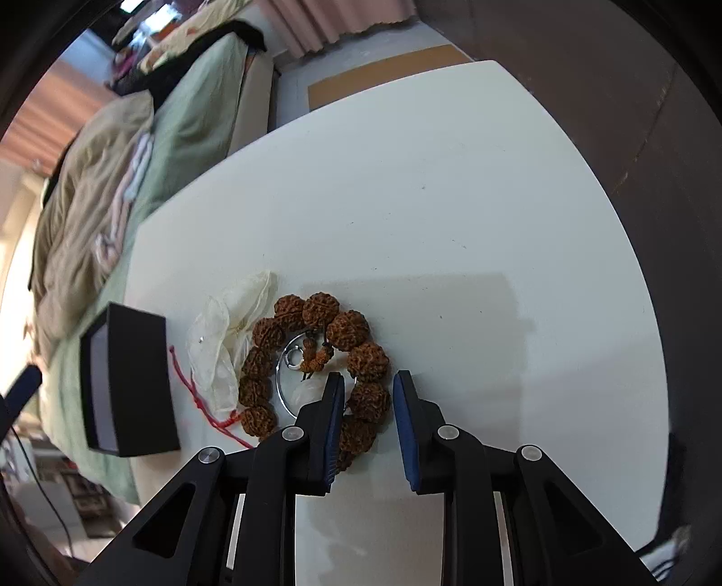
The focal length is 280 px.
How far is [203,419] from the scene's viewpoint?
0.522 feet

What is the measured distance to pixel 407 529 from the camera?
0.104 metres

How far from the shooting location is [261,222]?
17.5cm

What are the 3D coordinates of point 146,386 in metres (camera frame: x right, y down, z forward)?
(-0.163, 0.057, 0.155)

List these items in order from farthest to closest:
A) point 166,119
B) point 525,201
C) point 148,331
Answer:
point 166,119, point 148,331, point 525,201

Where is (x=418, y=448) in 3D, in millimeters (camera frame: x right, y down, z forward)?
(15, 40, 72)

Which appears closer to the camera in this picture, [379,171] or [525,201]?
[525,201]

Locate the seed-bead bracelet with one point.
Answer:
(361,355)

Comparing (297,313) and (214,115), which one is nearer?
(297,313)

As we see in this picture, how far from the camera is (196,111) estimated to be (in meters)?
0.416

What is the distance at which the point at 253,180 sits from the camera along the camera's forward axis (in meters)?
0.191

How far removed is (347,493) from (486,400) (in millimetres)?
82

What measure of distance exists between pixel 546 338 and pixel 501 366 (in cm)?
2.4

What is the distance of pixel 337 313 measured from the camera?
0.129 metres

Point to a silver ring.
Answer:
[289,374]

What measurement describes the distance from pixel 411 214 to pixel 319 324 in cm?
7.4

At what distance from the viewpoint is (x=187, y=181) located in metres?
0.387

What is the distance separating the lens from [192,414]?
0.536 feet

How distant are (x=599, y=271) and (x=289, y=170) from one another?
20.3 cm
